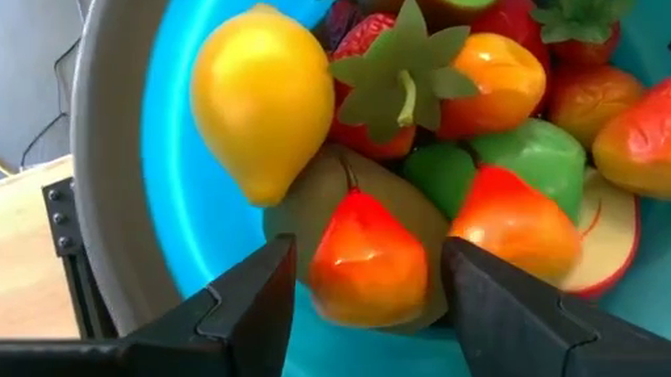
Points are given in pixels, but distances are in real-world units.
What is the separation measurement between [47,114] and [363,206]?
1523 millimetres

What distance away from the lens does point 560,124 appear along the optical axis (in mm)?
144

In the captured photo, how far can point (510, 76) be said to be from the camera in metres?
0.12

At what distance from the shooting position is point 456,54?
12.0 cm

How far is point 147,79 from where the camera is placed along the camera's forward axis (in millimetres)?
120

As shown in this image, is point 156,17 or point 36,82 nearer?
point 156,17

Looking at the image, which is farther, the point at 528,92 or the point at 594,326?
the point at 528,92

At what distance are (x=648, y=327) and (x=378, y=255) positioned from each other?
84 mm

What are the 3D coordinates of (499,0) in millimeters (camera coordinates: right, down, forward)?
(55, -63, 142)

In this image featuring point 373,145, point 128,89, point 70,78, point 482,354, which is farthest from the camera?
point 70,78

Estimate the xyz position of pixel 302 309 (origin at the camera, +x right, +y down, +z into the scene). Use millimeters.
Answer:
(-10, 36, 125)

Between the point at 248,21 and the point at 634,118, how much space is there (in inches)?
4.47

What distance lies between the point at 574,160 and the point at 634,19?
0.06 m

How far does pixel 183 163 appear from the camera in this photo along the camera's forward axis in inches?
5.07

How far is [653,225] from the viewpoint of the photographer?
0.436 feet

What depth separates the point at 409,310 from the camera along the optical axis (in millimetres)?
103

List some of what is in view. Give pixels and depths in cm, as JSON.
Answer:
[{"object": "red-orange pear", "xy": [364, 260], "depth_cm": 9.9}]

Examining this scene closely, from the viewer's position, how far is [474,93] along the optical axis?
119mm
